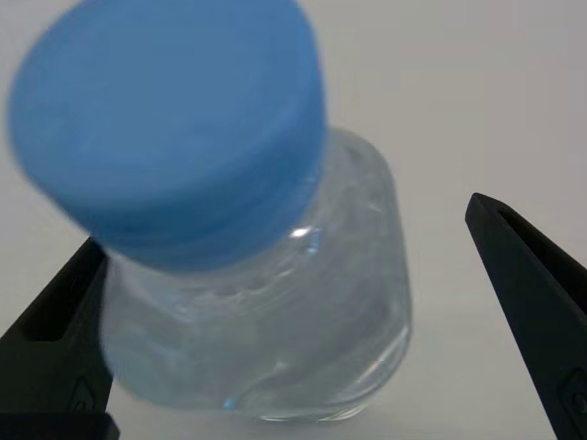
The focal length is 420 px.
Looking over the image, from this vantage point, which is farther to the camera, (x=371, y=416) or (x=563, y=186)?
(x=563, y=186)

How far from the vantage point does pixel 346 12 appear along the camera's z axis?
0.300 meters

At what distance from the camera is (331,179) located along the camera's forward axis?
0.237m

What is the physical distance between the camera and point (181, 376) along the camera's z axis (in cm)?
18.3

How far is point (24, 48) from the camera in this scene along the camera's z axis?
1.068ft

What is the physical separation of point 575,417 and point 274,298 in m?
0.130

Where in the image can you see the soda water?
(250, 298)

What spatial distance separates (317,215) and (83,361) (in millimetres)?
162

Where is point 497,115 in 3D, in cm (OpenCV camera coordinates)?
(11.8, -6.0, 24.5)

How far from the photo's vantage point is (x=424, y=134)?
24.5 cm

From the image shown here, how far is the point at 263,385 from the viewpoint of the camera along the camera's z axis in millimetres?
177

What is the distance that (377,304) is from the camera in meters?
0.196

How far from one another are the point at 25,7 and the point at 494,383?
1.437 feet

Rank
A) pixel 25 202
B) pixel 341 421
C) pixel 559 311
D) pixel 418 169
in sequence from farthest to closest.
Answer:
pixel 25 202
pixel 418 169
pixel 341 421
pixel 559 311

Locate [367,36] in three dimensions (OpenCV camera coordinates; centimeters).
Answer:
(5.0, -12.5, 28.7)

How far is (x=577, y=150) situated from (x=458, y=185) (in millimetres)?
67

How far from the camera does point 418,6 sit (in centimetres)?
29.4

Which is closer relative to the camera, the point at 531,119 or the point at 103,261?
the point at 103,261
